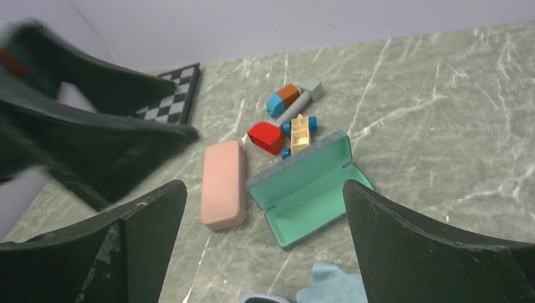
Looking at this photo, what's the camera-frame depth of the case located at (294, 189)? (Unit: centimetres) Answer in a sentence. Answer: The case located at (294, 189) appears at a camera distance of 41.5 centimeters.
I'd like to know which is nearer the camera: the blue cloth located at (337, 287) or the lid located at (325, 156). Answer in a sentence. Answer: Of the blue cloth located at (337, 287) and the lid located at (325, 156), the shallower in depth is the blue cloth.
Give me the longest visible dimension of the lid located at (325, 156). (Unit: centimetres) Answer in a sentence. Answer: The span of the lid located at (325, 156) along its longest direction is 15.8 centimeters.
